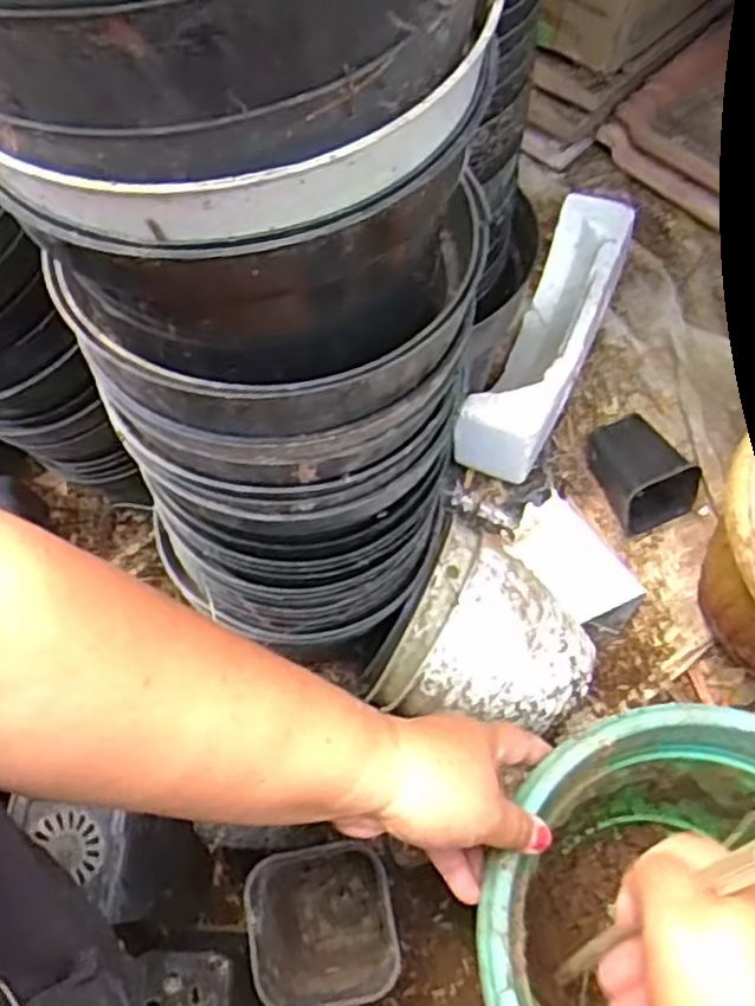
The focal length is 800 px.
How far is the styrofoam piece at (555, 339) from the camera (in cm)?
73.2
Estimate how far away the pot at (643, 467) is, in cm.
67.8
